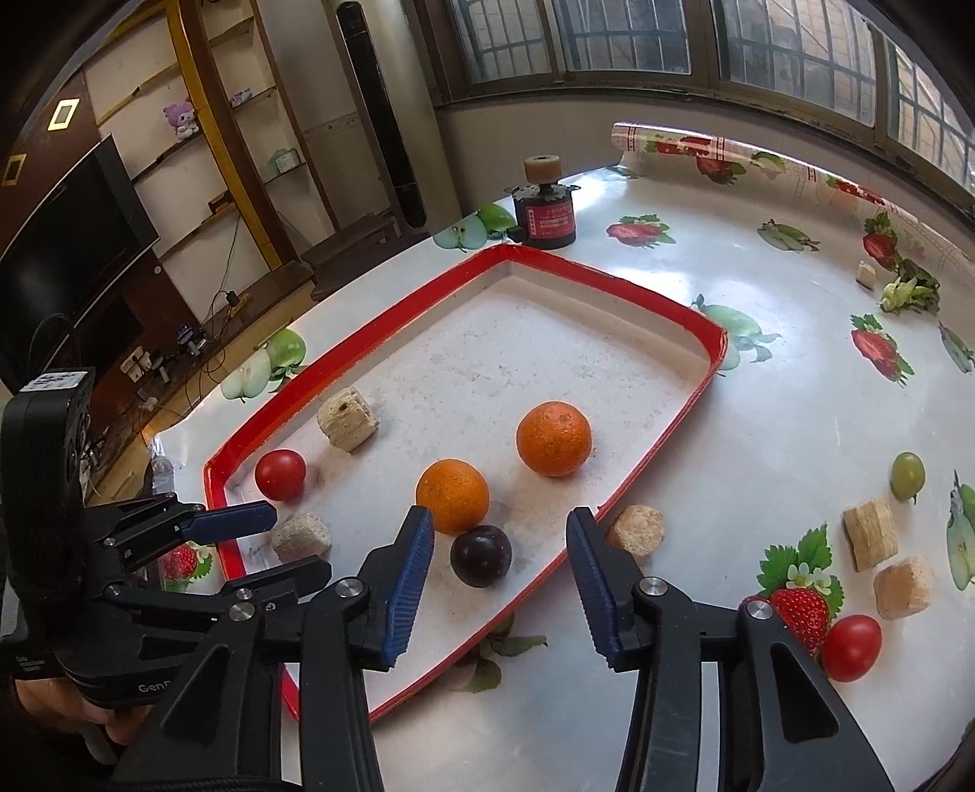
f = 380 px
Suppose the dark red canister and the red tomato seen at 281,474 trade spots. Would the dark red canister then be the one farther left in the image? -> yes
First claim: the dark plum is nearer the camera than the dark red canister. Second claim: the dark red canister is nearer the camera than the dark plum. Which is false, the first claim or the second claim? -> the second claim
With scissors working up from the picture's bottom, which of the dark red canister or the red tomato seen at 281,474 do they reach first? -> the red tomato
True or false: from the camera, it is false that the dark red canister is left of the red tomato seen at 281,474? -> true
